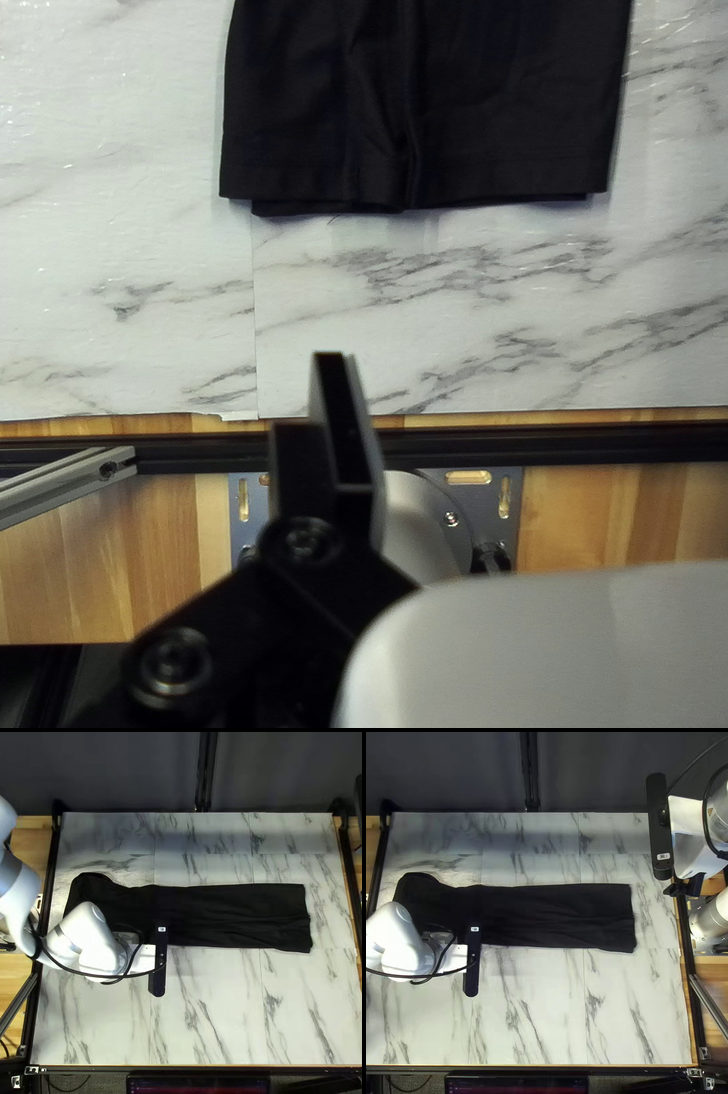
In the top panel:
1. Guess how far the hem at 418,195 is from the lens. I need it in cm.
48.7
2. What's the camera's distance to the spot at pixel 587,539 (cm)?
59.8
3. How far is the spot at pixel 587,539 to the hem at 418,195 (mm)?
262
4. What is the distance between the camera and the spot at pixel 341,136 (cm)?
47.6
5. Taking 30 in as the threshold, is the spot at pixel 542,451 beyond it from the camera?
No.
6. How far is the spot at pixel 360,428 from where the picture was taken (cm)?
12.3
